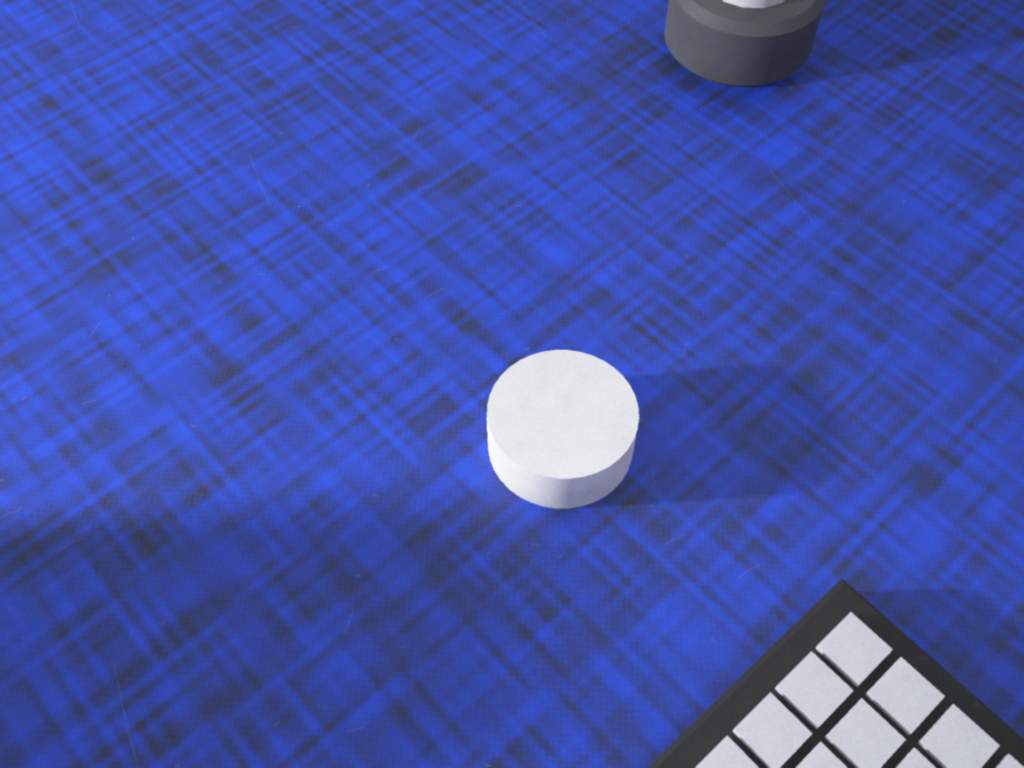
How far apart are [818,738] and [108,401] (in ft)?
0.894

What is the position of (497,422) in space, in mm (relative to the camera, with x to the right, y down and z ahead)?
(-5, 13, 352)

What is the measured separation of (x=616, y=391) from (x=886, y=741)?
13.8cm

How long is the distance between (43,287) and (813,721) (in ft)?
1.083

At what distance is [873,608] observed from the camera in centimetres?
32.4

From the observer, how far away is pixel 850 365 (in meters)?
0.392

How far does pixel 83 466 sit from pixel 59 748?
0.327ft

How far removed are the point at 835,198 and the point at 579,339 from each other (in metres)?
0.135

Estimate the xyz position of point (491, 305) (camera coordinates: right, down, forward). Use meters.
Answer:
(-0.008, -0.031, 0.409)

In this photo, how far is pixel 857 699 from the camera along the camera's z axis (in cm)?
30.7

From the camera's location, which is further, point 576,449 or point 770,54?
point 770,54

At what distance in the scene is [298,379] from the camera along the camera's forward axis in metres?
0.389

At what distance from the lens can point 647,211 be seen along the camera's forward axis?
0.437 m

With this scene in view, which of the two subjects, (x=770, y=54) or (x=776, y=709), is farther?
(x=770, y=54)

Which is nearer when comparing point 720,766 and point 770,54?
point 720,766

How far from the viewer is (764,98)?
47.6cm

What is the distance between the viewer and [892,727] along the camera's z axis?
11.80 inches

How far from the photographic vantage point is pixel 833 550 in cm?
34.9

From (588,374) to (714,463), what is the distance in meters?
0.056

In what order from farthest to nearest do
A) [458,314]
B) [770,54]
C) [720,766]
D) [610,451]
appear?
[770,54] > [458,314] > [610,451] > [720,766]

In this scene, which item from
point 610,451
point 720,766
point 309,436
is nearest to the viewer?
point 720,766

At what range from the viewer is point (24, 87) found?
482 mm

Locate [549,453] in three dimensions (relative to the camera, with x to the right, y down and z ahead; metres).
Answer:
(0.013, 0.023, 0.345)
